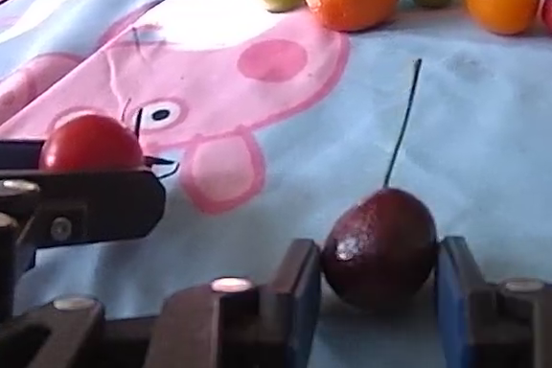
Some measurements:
Input: which way must the dark cherry travel sideways to end up centred in the photo?
Output: Left
Input: Is the dark cherry less wide than 2 inches?
Output: Yes
